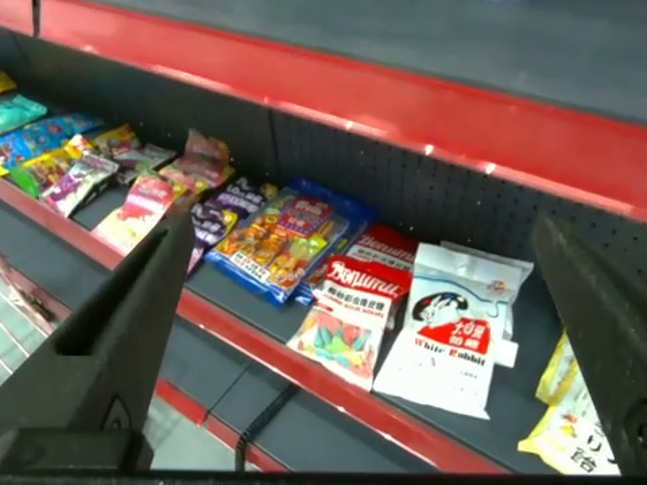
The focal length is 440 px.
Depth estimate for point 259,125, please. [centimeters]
80.4 cm.
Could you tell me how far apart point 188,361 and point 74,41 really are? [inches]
31.7 in.
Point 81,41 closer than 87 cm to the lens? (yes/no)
Yes.
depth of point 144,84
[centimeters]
92.1 cm.
